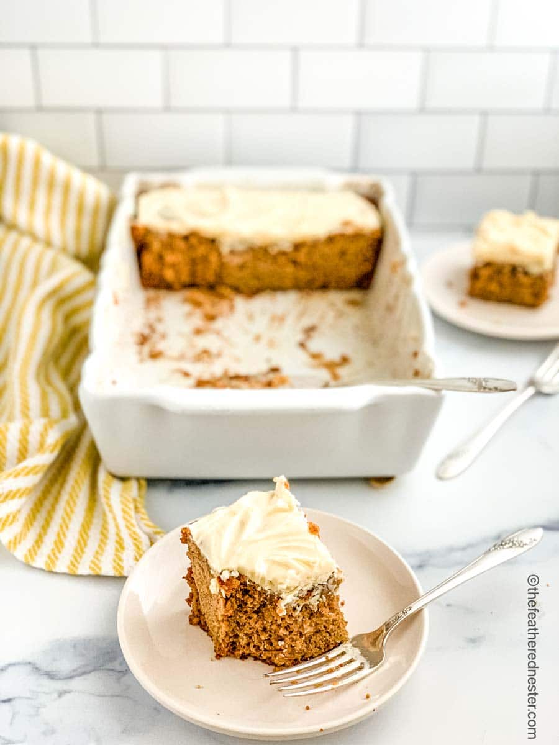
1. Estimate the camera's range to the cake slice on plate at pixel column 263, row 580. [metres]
0.679m
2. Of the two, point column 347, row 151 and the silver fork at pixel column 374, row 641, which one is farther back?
point column 347, row 151
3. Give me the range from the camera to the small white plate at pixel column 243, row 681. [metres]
0.690m
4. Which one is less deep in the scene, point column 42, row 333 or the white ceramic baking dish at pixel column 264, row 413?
the white ceramic baking dish at pixel column 264, row 413
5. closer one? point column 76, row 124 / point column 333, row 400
point column 333, row 400
